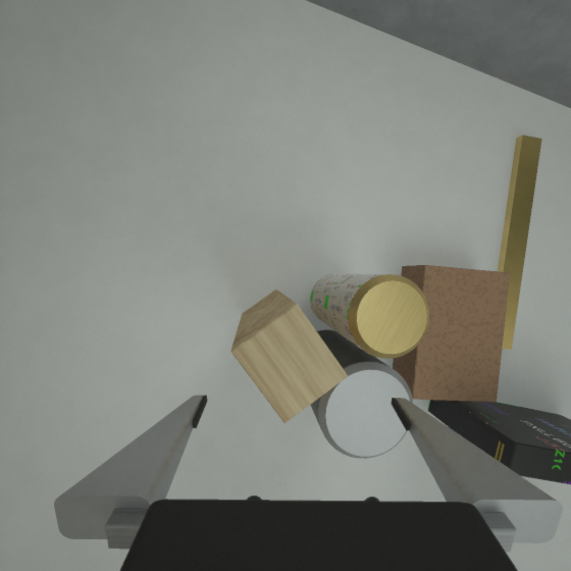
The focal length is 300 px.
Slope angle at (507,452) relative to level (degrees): 89
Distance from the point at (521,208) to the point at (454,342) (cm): 17.4
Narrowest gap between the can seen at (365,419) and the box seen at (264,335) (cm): 1.0
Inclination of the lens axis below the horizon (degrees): 84
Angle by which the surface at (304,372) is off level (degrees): 0
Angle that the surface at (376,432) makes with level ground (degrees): 0
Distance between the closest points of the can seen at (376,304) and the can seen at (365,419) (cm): 0.6
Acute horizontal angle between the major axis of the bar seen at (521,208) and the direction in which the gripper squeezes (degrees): 84
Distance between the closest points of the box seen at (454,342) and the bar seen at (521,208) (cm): 2.2
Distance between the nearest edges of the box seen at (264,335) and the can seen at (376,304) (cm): 1.7
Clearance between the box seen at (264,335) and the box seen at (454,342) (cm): 10.2
